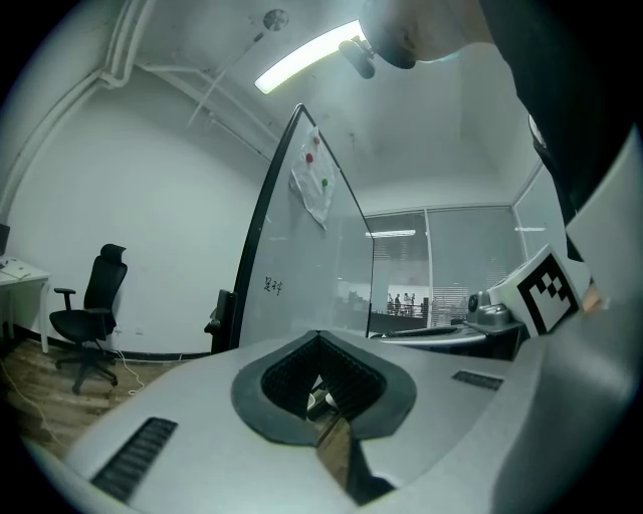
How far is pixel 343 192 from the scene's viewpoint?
63.5cm

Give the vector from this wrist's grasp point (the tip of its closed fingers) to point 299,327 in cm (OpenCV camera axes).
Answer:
(-5.6, 12.4, 25.0)

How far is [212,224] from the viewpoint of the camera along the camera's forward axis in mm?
1603

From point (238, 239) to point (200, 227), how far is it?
0.53 meters

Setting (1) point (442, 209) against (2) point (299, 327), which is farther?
(1) point (442, 209)

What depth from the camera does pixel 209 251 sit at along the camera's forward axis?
156.9 cm

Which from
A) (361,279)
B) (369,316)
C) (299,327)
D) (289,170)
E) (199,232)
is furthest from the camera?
(199,232)

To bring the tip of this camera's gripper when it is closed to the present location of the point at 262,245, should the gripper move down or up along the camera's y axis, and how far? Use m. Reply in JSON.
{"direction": "up", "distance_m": 0.076}

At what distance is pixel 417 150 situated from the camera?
1878 millimetres

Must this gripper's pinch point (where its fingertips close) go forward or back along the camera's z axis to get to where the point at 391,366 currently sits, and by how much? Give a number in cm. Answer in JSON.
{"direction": "back", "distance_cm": 5.3}

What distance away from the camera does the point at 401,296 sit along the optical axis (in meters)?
1.69

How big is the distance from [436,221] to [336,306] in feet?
6.36

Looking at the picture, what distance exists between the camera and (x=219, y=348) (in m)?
0.18

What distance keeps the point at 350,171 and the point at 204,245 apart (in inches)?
100.30

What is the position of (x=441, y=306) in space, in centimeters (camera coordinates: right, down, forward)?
(141.8, 56.8, 142.7)

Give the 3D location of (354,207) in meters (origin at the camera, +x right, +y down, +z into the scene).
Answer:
(0.194, -0.279, 0.798)

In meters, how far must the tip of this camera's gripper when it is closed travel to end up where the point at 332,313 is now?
0.46

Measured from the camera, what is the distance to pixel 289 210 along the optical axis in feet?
1.07

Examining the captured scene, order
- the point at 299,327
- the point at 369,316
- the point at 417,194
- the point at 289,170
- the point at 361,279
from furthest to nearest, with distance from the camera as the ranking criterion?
the point at 417,194, the point at 369,316, the point at 361,279, the point at 299,327, the point at 289,170

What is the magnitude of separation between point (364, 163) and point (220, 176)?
2316 mm

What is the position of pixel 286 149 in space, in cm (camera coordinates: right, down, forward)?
(-7.6, -25.8, 30.9)

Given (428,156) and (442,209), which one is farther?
(428,156)

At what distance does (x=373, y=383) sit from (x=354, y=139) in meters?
2.82

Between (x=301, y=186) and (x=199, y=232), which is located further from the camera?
(x=199, y=232)

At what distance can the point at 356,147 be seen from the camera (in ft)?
7.03

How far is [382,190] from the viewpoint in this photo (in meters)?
2.10

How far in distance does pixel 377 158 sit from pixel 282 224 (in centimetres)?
282.1
